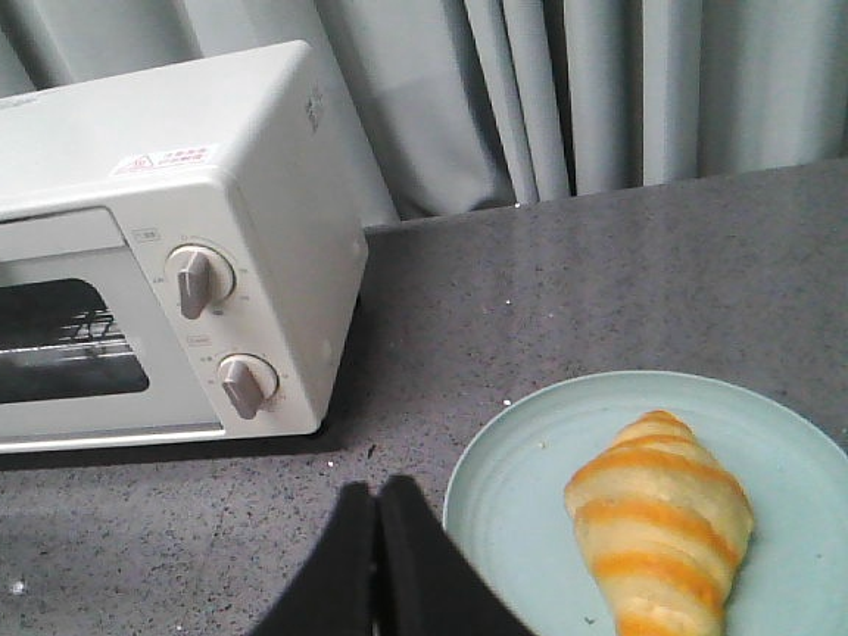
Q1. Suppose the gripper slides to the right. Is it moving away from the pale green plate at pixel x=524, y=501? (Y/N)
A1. N

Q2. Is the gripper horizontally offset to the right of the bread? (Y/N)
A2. N

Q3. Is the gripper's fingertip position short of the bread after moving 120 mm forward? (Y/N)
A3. Y

